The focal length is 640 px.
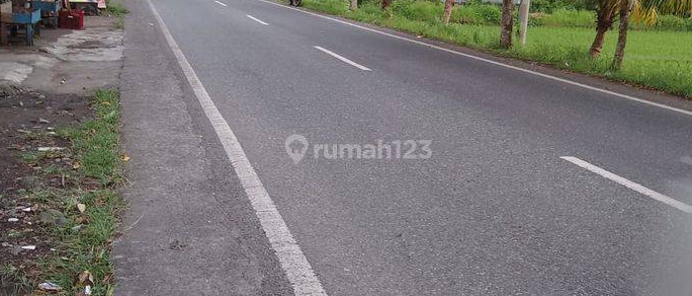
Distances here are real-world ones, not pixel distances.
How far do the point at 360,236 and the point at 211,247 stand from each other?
95cm

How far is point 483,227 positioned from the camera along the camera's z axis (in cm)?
431

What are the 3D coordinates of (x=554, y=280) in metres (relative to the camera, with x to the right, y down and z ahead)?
(1.18, 0.75, 3.59)

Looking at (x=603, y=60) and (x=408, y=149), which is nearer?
(x=408, y=149)

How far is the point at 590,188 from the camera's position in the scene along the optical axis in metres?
5.12

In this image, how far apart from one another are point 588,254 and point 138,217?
2942 mm

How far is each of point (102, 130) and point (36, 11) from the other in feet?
24.3

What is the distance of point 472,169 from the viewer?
5.56 meters

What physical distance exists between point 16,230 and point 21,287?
81 centimetres

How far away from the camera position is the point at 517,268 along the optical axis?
147 inches

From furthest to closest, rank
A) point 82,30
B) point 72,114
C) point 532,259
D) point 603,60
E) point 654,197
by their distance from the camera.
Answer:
point 82,30 > point 603,60 > point 72,114 > point 654,197 > point 532,259

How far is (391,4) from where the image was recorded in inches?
1119

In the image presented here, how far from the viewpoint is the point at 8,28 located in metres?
12.7

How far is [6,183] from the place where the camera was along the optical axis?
192 inches

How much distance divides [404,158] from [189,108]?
2.94 meters

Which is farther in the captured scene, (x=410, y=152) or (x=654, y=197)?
(x=410, y=152)

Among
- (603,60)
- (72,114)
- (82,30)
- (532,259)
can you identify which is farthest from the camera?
(82,30)

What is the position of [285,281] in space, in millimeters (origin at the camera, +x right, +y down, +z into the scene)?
(-332, 735, 3527)

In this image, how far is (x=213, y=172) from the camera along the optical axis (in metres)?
5.31

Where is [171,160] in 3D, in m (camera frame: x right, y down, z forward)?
(-1.52, 0.11, 5.60)

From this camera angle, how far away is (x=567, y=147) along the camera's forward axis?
248 inches

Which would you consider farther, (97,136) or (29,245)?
(97,136)

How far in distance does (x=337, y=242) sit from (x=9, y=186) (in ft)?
8.56
